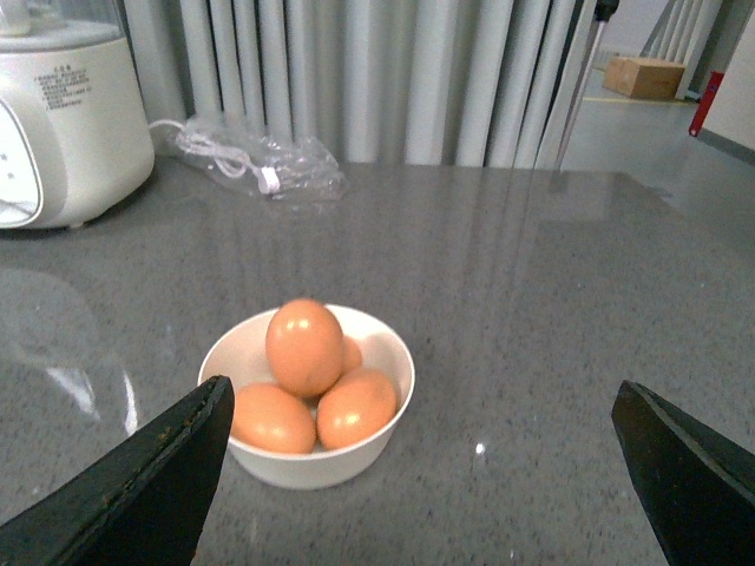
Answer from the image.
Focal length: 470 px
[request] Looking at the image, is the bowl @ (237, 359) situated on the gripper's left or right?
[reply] With respect to the fingers, the bowl @ (237, 359) is located on the left.
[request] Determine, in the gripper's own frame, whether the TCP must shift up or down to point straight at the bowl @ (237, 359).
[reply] For pointing at the bowl @ (237, 359), the required vertical shift in the tool frame is down.
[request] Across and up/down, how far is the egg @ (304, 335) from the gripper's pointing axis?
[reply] To center the egg @ (304, 335) on the tool axis, the gripper moves 4.6 centimeters to the left and 7.1 centimeters down.
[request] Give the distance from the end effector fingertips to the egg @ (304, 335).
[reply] Measured at the fingertips, my distance to the egg @ (304, 335) is 14.7 centimeters.
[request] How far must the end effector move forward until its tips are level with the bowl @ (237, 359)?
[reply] The bowl @ (237, 359) lies ahead of the gripper tips, along the gripper axis, by 14.8 centimeters.
